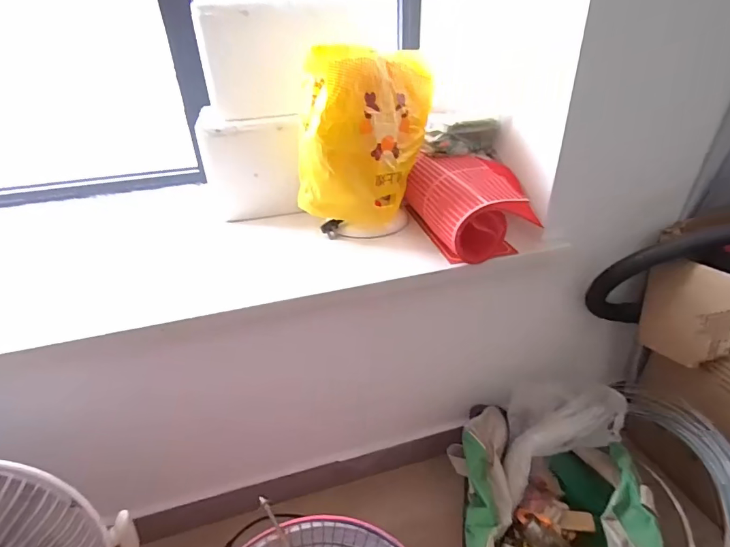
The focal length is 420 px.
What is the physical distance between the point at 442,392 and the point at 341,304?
0.338 metres

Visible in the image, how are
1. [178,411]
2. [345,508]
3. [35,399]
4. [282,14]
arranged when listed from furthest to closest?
[345,508]
[282,14]
[178,411]
[35,399]

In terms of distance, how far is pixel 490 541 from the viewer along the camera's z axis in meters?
0.677

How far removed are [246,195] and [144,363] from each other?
1.389 feet

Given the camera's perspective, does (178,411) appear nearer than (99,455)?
No

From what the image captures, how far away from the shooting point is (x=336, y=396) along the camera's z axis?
964 millimetres

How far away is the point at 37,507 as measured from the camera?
520 mm

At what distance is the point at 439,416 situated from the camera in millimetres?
1015

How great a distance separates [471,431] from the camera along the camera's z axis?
2.807 feet

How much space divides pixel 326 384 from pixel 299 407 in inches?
3.09

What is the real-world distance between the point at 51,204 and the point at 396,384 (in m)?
1.023

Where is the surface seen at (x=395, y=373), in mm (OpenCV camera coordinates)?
(75, 242, 1002)

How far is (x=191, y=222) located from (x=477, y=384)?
2.959 ft

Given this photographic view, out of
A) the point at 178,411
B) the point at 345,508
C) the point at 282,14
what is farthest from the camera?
the point at 345,508

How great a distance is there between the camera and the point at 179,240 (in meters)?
1.212

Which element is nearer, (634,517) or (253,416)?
(634,517)

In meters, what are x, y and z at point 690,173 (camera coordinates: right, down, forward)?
(0.656, -0.202, 0.836)

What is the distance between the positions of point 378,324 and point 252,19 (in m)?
0.697

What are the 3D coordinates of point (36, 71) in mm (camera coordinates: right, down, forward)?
(-989, -608, 1250)

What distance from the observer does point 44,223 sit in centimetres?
108.4

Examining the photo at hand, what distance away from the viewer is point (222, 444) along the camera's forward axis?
2.709 ft

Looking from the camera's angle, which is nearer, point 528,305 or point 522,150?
point 522,150

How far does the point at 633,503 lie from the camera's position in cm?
69.3
